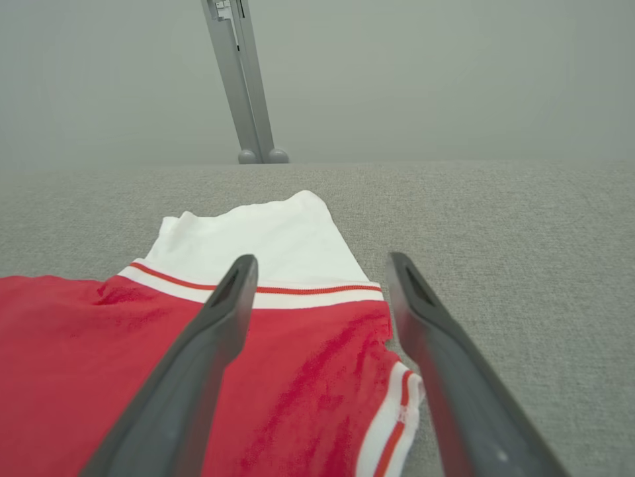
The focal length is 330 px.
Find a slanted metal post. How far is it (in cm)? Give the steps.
Position in the image: (239, 80)
Edges: (223, 86), (261, 77)
Apparent span = √((261 − 223)² + (86 − 77)²) = 39 px
Physical span ≈ 7.3 cm
Depth = focal length × physical span / apparent span = 330 × 7.3 / 39 = 61.8 cm
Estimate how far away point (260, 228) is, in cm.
24.9
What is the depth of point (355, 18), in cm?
49.0
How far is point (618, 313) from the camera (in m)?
0.17
